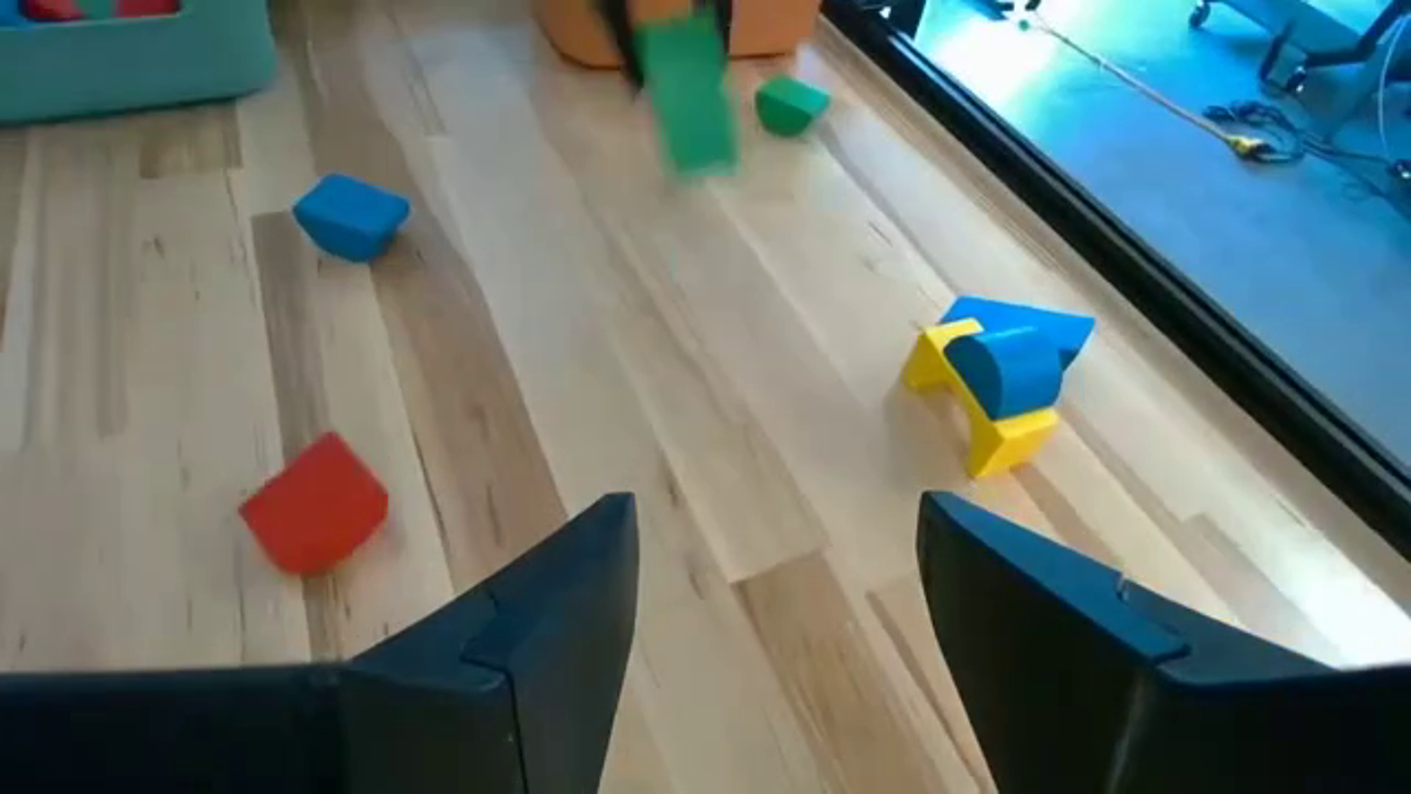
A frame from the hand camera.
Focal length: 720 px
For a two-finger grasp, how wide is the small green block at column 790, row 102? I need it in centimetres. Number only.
3.8
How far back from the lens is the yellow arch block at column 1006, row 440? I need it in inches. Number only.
10.9
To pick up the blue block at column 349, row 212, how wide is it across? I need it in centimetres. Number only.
4.2
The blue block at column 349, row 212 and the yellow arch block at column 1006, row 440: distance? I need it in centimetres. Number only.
29.2
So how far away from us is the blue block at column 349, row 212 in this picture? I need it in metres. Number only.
0.312
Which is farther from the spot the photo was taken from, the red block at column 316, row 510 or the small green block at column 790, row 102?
small green block
